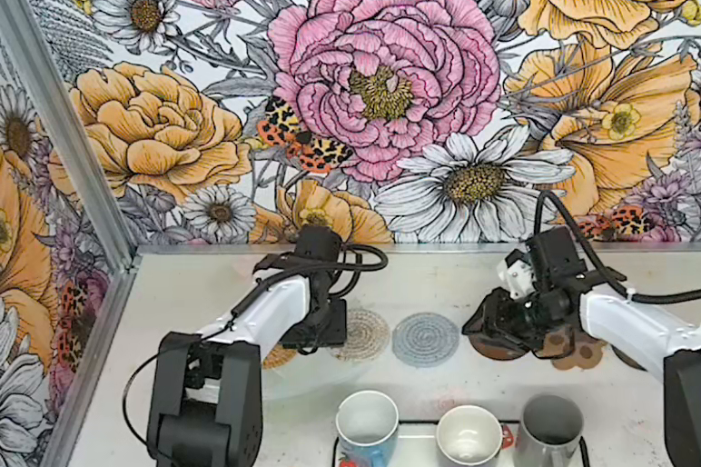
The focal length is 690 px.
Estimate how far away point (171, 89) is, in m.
1.049
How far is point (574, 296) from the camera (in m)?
0.831
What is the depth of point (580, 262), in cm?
90.0
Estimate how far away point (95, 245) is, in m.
1.204
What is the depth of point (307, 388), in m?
1.069
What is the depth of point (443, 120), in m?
1.092
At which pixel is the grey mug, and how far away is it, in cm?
(551, 422), 90.8 cm
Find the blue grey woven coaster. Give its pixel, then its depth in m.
(420, 339), 1.109 m
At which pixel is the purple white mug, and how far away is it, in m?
(470, 435), 0.931 m
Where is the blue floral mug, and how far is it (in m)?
(366, 421), 0.942 m
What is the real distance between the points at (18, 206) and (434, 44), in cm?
63.5
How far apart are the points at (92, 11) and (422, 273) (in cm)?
63.1
